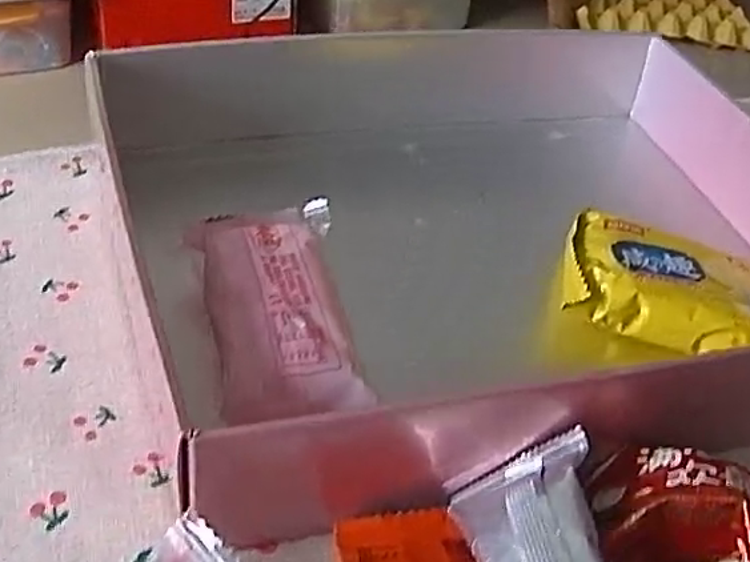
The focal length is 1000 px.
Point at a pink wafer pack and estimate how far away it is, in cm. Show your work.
Pixel: (285, 318)
Edge pixels: (209, 327), (340, 305)
Size in pixels = sqrt((340 - 209)^2 + (327 - 305)^2) = 133 px
True size ≈ 3.7 cm
Depth = focal length * true size / size in pixels = 1000 * 3.7 / 133 = 27.8 cm
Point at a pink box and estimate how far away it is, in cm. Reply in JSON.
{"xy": [390, 449], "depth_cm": 23.4}
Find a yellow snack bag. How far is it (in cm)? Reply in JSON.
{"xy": [672, 285], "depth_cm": 29.3}
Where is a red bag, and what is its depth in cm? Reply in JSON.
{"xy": [698, 518], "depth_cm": 22.0}
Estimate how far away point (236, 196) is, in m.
0.358
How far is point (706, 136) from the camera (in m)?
0.371
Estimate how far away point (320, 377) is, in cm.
25.4
